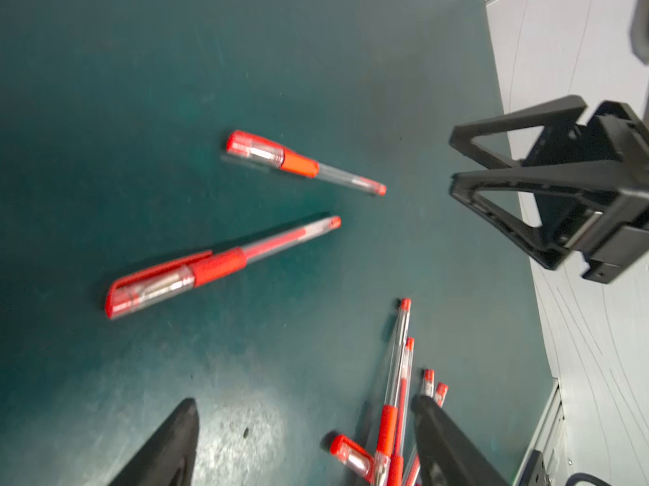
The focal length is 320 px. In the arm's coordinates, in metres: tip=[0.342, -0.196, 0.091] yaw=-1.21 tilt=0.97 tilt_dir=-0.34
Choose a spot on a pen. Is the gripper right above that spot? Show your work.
Pen: pixel (147, 287)
Where the gripper would land: (191, 378)
Gap right in the image ≈ -0.025 m
Gap up in the image ≈ 0.038 m
Image right, in the arm's axes = (cos(yaw), sin(yaw)) = (cos(-1.21), sin(-1.21)) = (0.353, -0.936)
Image up, in the arm's axes = (-sin(yaw), cos(yaw)) = (0.936, 0.353)
Move = gap right × image right + gap up × image up = -0.025 × (0.353, -0.936) + 0.038 × (0.936, 0.353) = (0.027, 0.037) m
Target = tip + move = (0.342, -0.196) + (0.027, 0.037) = (0.369, -0.159) m
Length of the move = √(0.027² + 0.037²) = 0.046 m
Lined up (within 0.02 m)? 0.046 ≥ 0.02, so no
